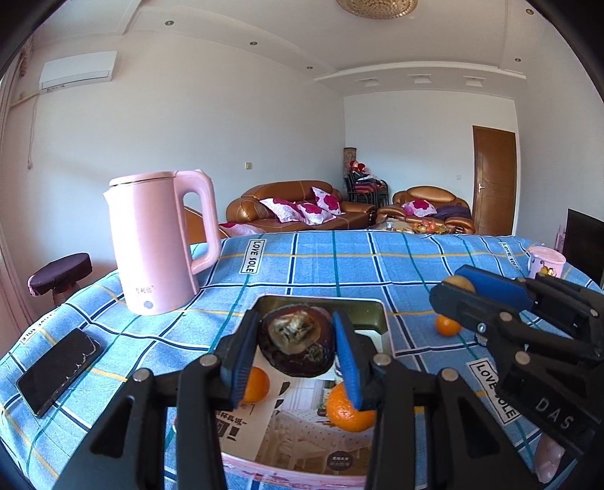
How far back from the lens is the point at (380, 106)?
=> Maybe 3.58 metres.
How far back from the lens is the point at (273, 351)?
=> Maybe 0.10 metres.
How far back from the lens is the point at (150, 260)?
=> Maybe 0.29 metres.
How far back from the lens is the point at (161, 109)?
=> Maybe 1.65 metres.
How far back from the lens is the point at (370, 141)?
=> Maybe 3.94 metres.
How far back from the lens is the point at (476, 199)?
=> Maybe 3.04 metres.
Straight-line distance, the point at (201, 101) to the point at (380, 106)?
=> I get 3.38 metres.
